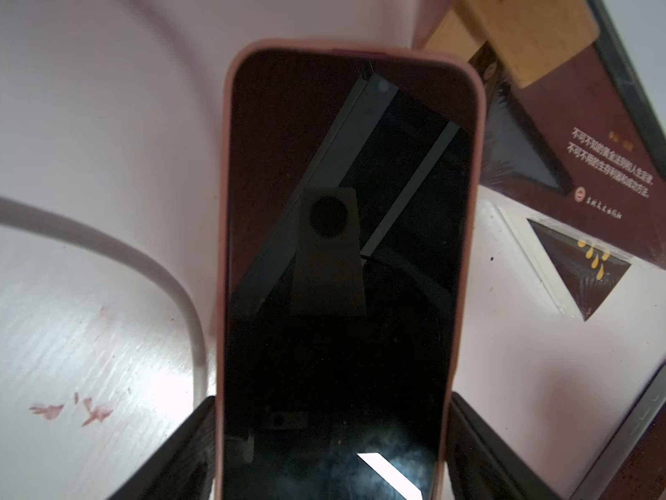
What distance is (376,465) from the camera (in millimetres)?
88

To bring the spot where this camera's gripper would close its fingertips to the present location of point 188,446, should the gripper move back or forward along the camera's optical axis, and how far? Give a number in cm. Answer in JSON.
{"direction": "back", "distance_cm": 2.3}

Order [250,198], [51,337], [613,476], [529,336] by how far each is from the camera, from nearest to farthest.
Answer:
1. [250,198]
2. [51,337]
3. [529,336]
4. [613,476]

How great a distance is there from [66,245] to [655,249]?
270mm

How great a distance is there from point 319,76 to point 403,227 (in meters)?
0.046

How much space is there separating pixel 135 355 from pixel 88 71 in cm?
9.5

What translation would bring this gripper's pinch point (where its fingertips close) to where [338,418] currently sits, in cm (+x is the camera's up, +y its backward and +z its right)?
(0.1, 0.8, 0.2)

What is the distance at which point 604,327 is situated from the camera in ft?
0.637

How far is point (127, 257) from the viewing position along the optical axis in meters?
0.103

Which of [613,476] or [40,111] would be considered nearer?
[40,111]

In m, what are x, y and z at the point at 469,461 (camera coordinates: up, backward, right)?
(-0.054, -0.077, 0.037)

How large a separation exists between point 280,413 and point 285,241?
49mm

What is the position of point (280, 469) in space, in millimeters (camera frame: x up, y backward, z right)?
(-64, -88, -16)

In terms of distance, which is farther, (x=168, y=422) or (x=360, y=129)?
(x=168, y=422)

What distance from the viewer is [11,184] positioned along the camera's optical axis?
0.295 ft

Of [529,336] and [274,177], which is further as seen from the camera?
[529,336]

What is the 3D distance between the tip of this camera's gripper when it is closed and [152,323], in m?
0.074

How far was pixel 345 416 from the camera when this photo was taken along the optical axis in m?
0.087

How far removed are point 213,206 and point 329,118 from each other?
0.058 m

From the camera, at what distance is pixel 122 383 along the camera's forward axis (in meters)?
0.108

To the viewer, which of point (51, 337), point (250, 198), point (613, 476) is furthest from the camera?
point (613, 476)

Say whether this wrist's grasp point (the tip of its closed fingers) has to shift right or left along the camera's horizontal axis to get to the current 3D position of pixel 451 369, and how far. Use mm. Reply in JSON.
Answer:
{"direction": "right", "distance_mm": 37}

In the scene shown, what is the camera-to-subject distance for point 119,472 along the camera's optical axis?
11.3cm

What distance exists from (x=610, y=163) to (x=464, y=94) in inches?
4.12

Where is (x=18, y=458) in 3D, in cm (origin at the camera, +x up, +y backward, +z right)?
(-7.1, -10.1, -11.5)

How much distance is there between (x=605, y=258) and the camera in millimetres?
161

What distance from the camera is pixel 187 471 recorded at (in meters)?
0.072
